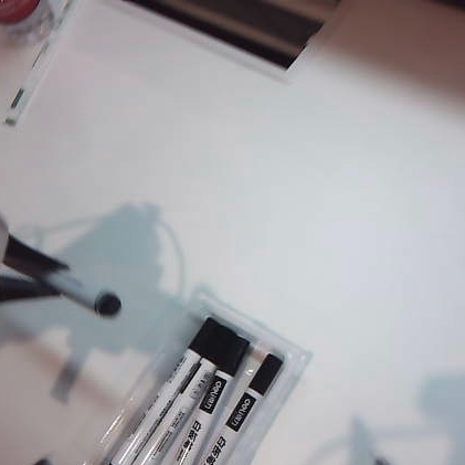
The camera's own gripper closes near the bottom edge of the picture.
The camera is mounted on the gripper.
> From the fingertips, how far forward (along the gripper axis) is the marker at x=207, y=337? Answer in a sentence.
In the pointing direction, the distance still to close between the jaws and the marker at x=207, y=337 is 259 millimetres.
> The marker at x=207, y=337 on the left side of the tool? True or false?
True
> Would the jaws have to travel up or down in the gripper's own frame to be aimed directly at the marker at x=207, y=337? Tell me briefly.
It's down in the gripper's frame.
